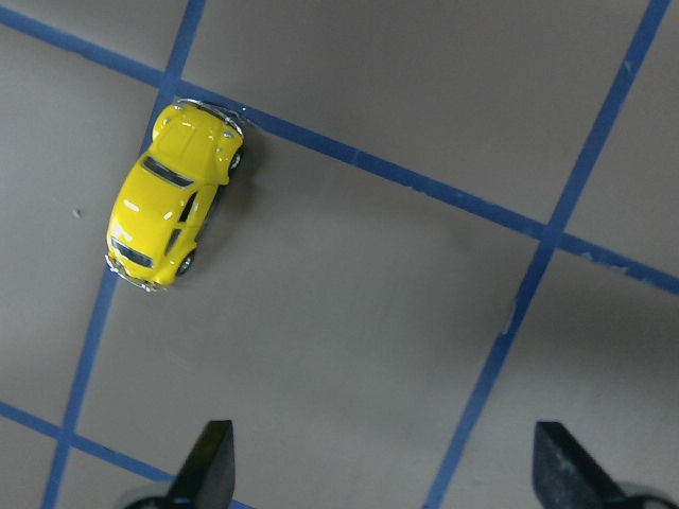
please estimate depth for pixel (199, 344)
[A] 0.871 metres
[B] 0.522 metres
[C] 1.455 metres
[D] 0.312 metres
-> D
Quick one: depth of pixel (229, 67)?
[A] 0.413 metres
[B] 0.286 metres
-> B
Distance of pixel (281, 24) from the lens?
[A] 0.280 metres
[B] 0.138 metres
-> A
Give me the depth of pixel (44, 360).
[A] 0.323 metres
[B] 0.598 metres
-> A
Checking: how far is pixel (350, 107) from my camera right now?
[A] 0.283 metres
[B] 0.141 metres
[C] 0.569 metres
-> A
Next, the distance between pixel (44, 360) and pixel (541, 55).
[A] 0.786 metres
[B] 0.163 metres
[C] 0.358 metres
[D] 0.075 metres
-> C
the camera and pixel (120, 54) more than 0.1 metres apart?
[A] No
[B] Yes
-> B
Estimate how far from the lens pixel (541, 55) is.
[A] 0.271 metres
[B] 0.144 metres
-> A
